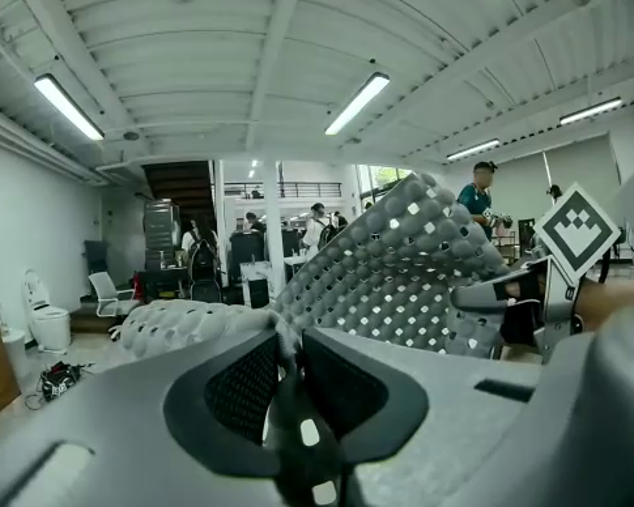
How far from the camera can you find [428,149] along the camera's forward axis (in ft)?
12.416

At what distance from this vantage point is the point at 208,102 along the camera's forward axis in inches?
67.03

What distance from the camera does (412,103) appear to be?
2.011 m

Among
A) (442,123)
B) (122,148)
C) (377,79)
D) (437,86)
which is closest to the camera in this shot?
(377,79)

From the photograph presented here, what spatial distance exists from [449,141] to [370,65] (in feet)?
9.625

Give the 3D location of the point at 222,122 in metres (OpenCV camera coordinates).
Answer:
(-1.065, -1.515, 1.824)

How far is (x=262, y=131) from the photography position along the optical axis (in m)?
2.602

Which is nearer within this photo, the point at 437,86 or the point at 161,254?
the point at 437,86

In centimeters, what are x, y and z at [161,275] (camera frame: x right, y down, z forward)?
(-217.1, 35.1, 229.6)

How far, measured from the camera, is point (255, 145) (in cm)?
292.7

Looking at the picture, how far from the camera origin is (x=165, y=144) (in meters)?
2.253

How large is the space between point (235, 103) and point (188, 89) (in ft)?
1.933

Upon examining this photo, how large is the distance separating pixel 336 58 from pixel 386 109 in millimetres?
1244

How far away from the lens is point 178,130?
81.26 inches

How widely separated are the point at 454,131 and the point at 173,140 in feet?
16.137

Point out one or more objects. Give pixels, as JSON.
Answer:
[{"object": "mat", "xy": [400, 275]}]

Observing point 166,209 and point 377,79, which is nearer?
point 377,79

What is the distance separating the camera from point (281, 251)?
324.5 cm
